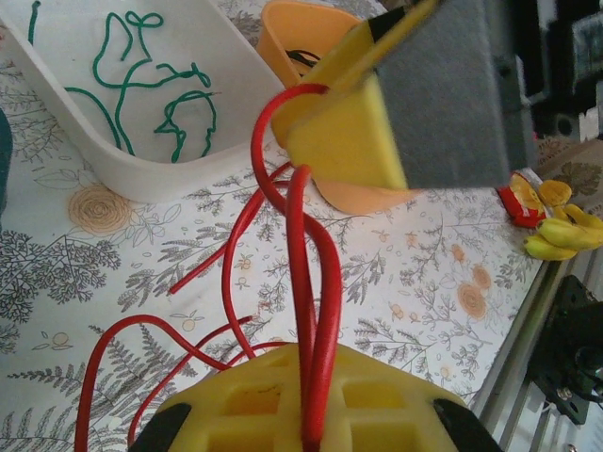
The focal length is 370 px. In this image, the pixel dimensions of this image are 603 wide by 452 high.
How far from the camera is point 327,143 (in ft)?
0.359

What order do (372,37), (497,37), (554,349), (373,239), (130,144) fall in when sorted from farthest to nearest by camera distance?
(554,349) → (373,239) → (130,144) → (372,37) → (497,37)

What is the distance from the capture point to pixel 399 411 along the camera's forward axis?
0.060 m

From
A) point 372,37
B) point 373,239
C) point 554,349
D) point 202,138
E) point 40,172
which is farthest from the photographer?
point 554,349

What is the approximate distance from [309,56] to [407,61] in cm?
39.5

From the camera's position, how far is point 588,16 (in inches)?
3.91

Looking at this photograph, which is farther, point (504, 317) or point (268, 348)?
point (504, 317)

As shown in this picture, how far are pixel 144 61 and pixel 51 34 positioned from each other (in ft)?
0.237

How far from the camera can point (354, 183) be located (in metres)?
0.112

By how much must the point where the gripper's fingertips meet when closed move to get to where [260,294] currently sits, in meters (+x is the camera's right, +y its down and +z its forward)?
(-0.036, 0.018, 0.189)

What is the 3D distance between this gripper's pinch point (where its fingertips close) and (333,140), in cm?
6.2

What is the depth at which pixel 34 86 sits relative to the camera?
0.257 meters

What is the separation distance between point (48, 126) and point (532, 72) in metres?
0.305

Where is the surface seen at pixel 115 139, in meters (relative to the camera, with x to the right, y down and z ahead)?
(-0.147, -0.068, 0.284)

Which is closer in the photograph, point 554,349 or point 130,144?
point 130,144

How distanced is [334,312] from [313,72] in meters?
0.133

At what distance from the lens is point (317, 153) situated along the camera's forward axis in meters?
0.113

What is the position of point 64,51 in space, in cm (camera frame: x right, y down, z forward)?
(-20.0, -14.6, 30.2)

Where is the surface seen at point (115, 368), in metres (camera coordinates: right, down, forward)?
(-0.113, 0.085, 0.217)

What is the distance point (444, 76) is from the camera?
3.75 inches

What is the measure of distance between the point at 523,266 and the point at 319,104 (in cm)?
45.1

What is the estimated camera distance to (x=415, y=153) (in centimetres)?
10.3

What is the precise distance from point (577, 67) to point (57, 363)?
0.269 metres

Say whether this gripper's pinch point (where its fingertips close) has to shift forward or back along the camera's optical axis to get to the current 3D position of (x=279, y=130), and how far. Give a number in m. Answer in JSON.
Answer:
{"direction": "forward", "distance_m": 0.069}

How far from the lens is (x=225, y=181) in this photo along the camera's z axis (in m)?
0.318

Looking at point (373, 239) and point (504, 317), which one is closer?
point (373, 239)

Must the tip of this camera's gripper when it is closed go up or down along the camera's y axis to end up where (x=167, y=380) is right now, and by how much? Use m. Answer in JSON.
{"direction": "down", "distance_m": 0.061}
